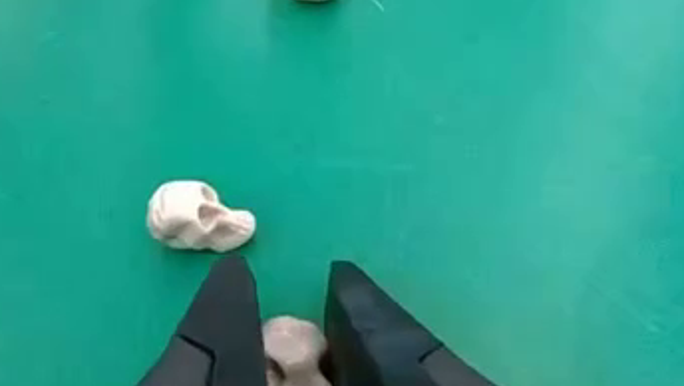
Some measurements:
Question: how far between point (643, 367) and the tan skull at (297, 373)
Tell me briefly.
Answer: I'd say 5.3 centimeters.

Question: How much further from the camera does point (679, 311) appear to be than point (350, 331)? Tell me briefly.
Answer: Roughly 2.9 centimeters farther from the camera.

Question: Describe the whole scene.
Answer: The view looks down on a smooth green surface, with two dark gripper fingers reaching in from the bottom edge. A small white skull lies on its side to the left, and a greyish, skull-like object sits between the fingers. Part of another object is just visible at the top edge.

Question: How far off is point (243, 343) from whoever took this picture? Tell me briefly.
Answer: Point (243, 343) sits about 7.6 centimeters away.

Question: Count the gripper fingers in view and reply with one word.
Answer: Two

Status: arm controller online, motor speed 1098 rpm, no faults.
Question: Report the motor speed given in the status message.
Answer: The motor speed is 1098 rpm.

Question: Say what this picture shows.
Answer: A dark two-fingered gripper is over a green surface, with a small white skull lying near it and another pale object between its fingers.

